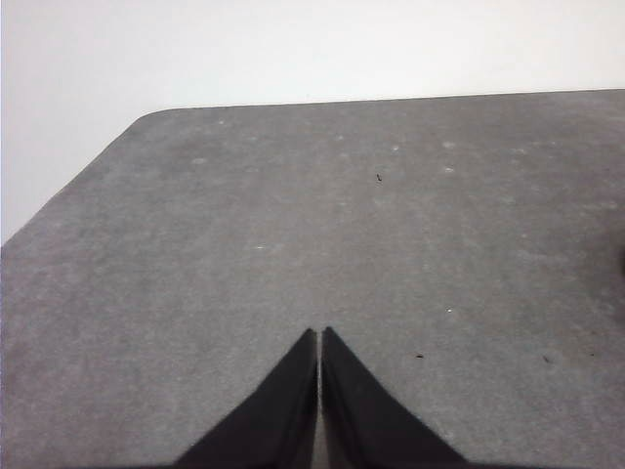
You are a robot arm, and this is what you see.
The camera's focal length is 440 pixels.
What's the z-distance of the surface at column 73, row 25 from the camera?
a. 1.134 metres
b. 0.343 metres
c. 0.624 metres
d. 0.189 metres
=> c. 0.624 metres
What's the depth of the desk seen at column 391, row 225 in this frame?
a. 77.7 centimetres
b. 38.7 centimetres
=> b. 38.7 centimetres
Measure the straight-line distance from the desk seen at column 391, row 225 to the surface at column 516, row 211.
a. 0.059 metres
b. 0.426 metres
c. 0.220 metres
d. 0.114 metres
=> d. 0.114 metres
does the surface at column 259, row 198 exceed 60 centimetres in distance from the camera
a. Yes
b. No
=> b. No
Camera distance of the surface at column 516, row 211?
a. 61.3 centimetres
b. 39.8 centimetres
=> b. 39.8 centimetres
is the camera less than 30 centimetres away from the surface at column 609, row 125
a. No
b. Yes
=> a. No
